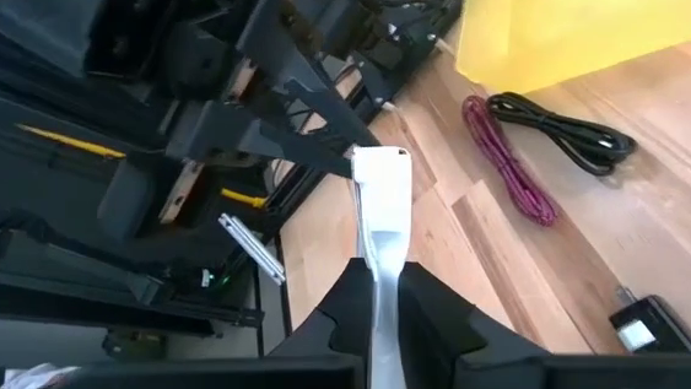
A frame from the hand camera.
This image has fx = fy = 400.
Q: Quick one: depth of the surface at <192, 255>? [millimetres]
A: 862mm
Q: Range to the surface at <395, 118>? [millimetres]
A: 575mm
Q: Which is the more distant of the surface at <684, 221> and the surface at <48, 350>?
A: the surface at <48, 350>
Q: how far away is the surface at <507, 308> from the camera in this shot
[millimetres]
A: 343mm
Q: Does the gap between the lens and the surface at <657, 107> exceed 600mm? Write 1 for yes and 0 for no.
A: 0
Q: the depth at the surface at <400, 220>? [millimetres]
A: 106mm
